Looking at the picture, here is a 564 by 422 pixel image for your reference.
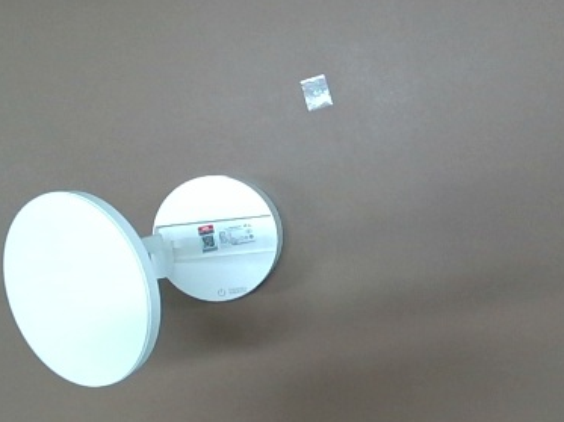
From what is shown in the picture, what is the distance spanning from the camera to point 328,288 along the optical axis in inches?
22.48

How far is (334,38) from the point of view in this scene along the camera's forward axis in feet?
1.828

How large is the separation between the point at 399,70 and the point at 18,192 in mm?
392

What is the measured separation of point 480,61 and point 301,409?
1.248 feet

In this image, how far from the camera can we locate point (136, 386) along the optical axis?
60.1cm

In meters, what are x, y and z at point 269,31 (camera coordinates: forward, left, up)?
(0.564, 0.010, 0.170)

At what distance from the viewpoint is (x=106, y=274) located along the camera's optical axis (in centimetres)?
33.8

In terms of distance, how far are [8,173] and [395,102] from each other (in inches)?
15.19

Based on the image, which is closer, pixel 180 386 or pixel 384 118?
pixel 384 118

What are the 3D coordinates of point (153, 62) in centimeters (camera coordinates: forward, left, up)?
(58.0, 12.2, 14.1)

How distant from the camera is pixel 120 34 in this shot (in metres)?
0.583

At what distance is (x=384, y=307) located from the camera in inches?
22.25

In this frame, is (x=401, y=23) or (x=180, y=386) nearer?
(x=401, y=23)

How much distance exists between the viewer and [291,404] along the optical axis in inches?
22.92

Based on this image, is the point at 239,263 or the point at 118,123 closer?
the point at 239,263

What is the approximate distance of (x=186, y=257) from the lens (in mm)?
558

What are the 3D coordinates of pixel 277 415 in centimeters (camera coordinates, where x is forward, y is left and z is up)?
(58.4, 0.4, -20.6)

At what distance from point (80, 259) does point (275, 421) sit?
0.321 m

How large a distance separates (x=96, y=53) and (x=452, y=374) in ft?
1.532

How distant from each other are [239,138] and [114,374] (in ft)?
0.941

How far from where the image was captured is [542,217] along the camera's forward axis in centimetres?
54.2
